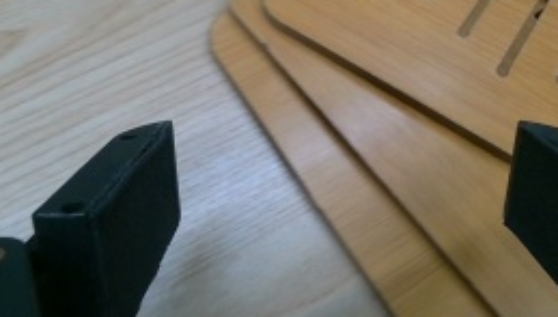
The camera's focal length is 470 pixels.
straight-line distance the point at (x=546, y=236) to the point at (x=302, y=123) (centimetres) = 6.7
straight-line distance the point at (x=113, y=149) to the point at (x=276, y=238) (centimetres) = 5.1
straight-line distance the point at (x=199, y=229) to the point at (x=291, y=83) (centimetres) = 4.8
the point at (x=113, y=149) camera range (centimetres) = 8.2
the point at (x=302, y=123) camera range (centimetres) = 12.9
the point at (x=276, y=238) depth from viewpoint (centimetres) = 11.9
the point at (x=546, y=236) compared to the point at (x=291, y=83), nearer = point at (x=546, y=236)
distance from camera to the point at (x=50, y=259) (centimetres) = 6.7
